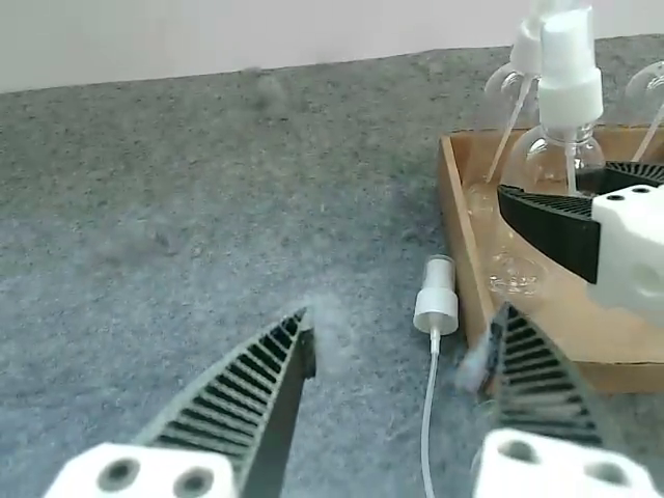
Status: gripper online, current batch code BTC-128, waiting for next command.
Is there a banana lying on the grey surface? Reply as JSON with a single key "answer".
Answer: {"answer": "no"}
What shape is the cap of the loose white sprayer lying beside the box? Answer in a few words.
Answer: Roughly cylindrical
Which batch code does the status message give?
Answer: BTC-128
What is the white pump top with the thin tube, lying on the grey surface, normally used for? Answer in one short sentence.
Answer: It is normally used to draw liquid up from a bottle and spray it out.
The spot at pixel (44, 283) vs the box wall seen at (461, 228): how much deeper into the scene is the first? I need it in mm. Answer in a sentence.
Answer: It's 40 millimeters deeper.
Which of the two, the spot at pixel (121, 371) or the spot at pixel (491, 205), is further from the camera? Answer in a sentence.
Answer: The spot at pixel (491, 205) is more distant.
